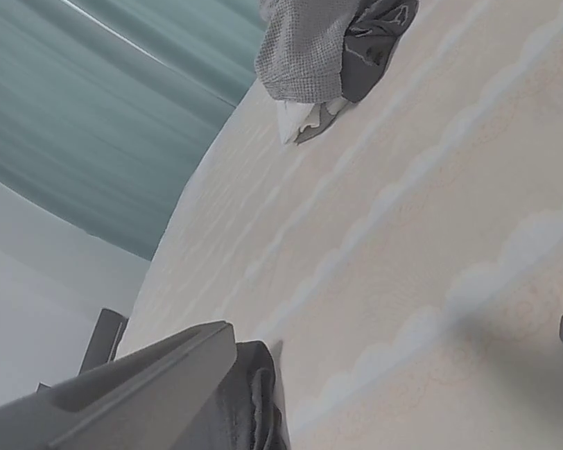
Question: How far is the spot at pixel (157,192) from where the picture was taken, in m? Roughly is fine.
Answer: 2.34 meters

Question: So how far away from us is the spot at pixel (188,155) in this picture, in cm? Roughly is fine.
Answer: 208 centimeters

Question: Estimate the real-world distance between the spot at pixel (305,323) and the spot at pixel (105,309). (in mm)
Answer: 2765 millimeters

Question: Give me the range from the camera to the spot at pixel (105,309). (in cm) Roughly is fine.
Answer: 260 centimeters

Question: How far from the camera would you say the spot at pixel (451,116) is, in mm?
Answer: 162 millimeters

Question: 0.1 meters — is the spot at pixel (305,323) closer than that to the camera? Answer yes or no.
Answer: no

